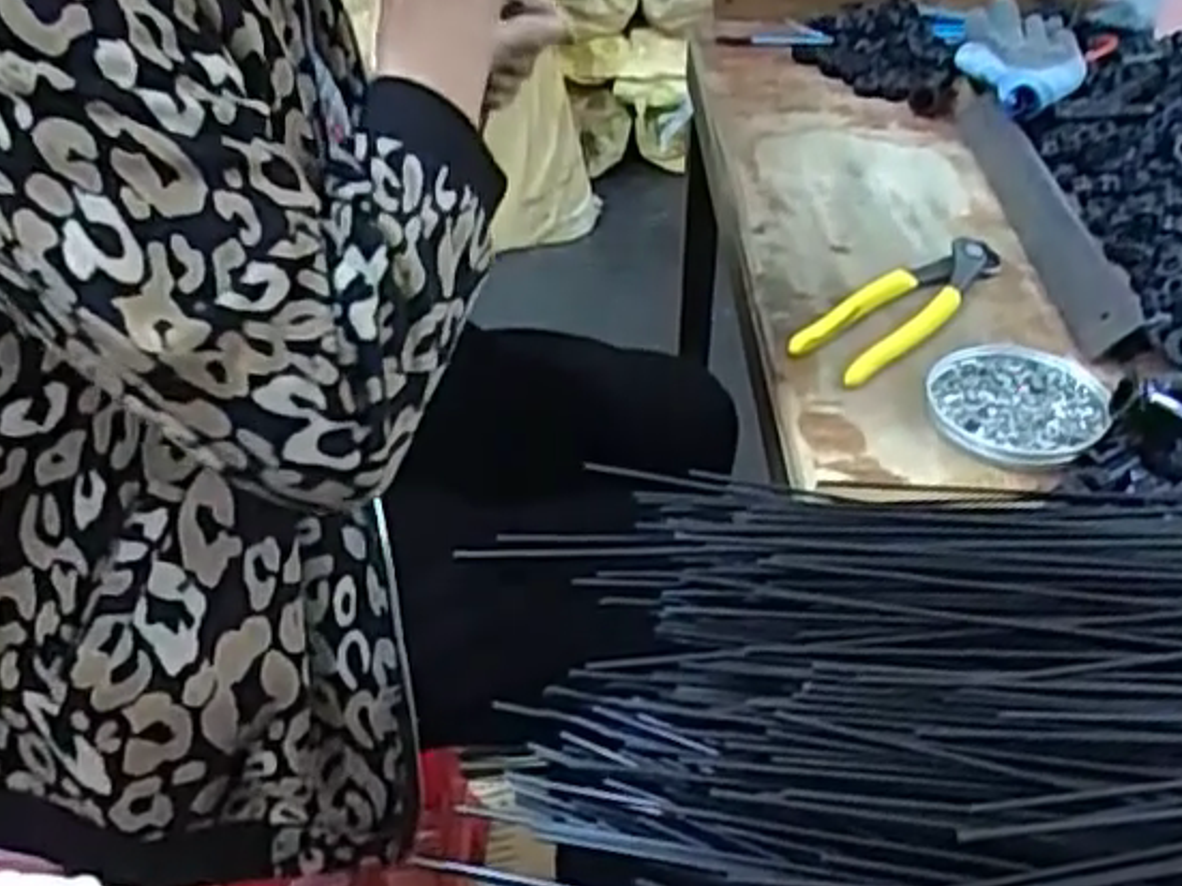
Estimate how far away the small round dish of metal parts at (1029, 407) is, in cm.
62.4
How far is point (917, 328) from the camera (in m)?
0.68
